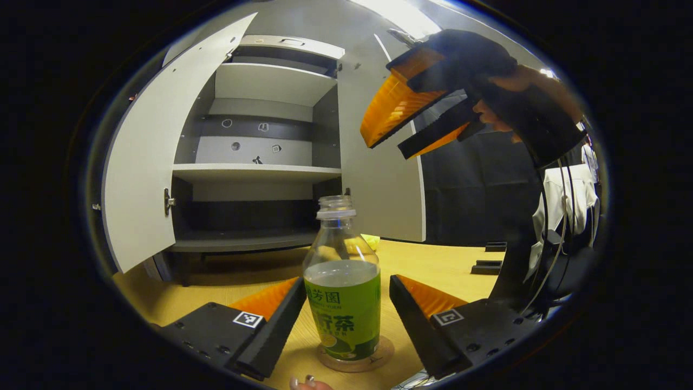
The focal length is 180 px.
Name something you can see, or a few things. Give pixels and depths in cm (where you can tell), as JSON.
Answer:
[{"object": "bottle", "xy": [342, 287], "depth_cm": 10.0}, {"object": "coaster", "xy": [385, 355]}, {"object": "cabinet", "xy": [260, 162]}, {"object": "wooden table", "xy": [433, 265], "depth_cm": 42.8}]

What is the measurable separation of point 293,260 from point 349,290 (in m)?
0.55

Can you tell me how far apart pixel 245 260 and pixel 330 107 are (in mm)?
743

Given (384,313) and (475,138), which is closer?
(384,313)

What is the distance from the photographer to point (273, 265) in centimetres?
51.8

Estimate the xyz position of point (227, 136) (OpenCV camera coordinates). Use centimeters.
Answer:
(-46.9, -27.3, 53.2)

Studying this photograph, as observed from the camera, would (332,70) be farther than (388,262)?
Yes

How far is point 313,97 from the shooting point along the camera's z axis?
0.66 metres

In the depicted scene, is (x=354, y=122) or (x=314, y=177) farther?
(x=314, y=177)

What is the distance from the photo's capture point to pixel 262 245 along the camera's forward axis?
35.8 centimetres

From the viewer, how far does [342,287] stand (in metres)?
0.10

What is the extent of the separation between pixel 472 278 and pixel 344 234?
1.305 ft

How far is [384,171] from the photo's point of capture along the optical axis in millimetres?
375

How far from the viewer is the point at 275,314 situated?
0.250 feet

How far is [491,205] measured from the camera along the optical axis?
2.327 feet

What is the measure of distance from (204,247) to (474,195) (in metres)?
1.17

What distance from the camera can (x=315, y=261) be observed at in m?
0.11

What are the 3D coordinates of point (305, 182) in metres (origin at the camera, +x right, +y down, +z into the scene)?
(-0.155, -0.061, 0.647)
